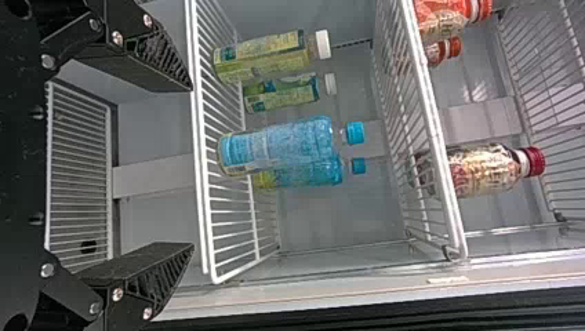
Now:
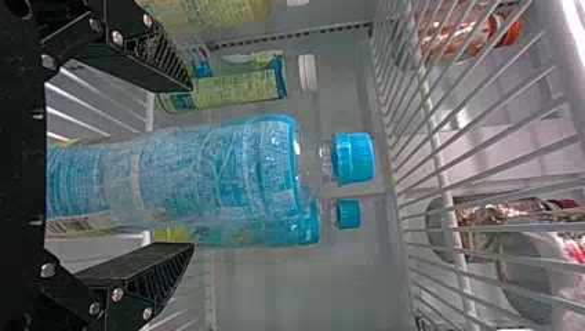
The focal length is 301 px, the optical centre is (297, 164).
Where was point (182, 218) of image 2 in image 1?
[284, 162]
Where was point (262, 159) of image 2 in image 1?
[318, 136]
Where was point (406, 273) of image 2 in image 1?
[399, 203]
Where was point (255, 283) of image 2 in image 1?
[303, 218]
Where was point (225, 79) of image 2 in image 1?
[283, 92]
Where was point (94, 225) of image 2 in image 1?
[246, 168]
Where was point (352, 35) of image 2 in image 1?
[359, 48]
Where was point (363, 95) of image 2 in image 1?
[368, 90]
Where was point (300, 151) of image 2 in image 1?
[332, 131]
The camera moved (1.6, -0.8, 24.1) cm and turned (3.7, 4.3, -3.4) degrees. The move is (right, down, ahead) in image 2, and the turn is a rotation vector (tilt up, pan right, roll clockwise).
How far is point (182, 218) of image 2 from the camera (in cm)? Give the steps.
Match in image 1: (284, 162)
Lens distortion: small
Without the rotation = (284, 162) rotated by (-3.7, -4.3, 3.4) degrees = (261, 180)
Disparity in x = 261 - 182 = 79 px
Pixels from centre = 261 - 297 = -36 px
Depth = (focal length · move right - pixels from centre · move ahead) / disparity = (301 · 1.6 - (-36) · 24.1) / 79 = (481.6 - (-867.6)) / 79 = 1349.2 / 79 = 17.1 cm
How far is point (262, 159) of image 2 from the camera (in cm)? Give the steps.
Match in image 1: (318, 136)
Lens distortion: small
Without the rotation = (318, 136) rotated by (-3.7, -4.3, 3.4) degrees = (296, 156)
Disparity in x = 296 - 262 = 34 px
Pixels from centre = 296 - 297 = -1 px
Depth = (focal length · move right - pixels from centre · move ahead) / disparity = (301 · 1.6 - (-1) · 24.1) / 34 = (481.6 - (-24.1)) / 34 = 505.7 / 34 = 14.9 cm
